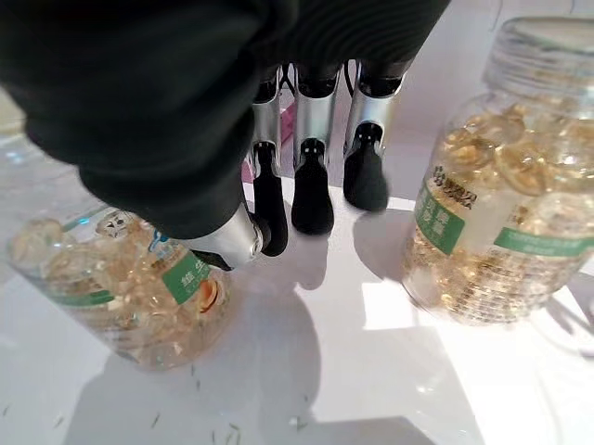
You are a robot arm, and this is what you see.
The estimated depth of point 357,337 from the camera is 0.13 meters.
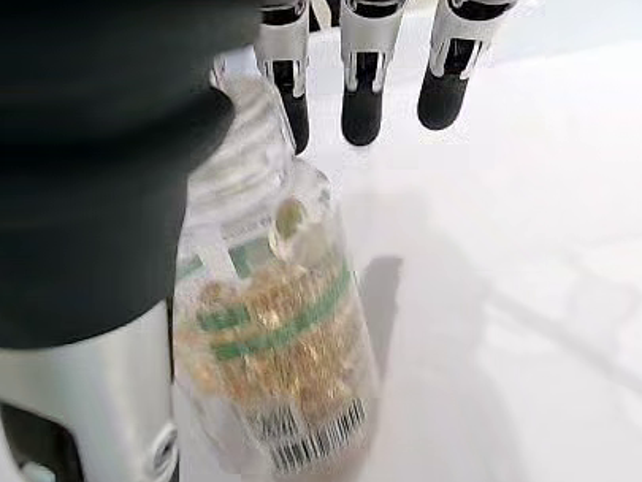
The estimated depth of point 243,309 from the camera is 0.11 meters.
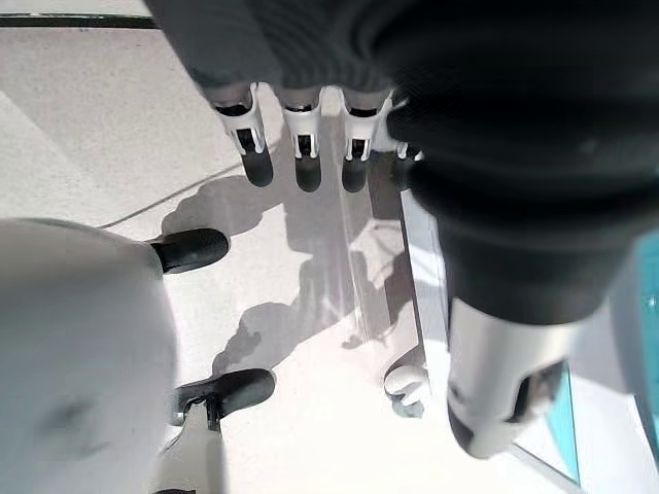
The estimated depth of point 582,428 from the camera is 0.33 meters.
